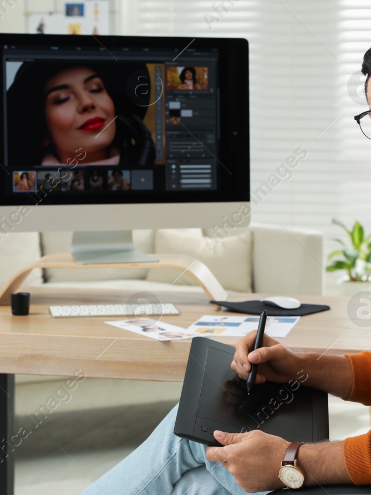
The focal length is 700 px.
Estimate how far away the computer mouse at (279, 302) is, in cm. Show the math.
Opposite edges: (262, 299), (300, 305)
True span ≈ 9.9 cm
Span in the image = √((300 - 262)² + (305 - 299)²) = 38 px
Distance from the camera = focal length × true span / span in the image = 700 × 9.9 / 38 = 182.4 cm
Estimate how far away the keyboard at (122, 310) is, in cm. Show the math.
Opposite edges: (49, 310), (176, 308)
True span ≈ 30.7 cm
Span in the image = √((176 - 49)² + (310 - 308)²) = 127 px
Distance from the camera = focal length × true span / span in the image = 700 × 30.7 / 127 = 169.2 cm
